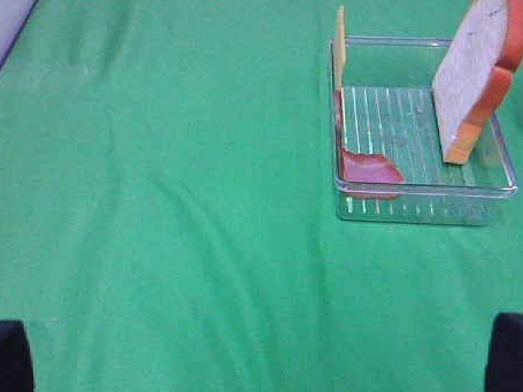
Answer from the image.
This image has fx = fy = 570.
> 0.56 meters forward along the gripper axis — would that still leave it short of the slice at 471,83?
no
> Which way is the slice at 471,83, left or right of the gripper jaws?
right
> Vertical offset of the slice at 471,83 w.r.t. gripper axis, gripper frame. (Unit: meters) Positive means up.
0.002
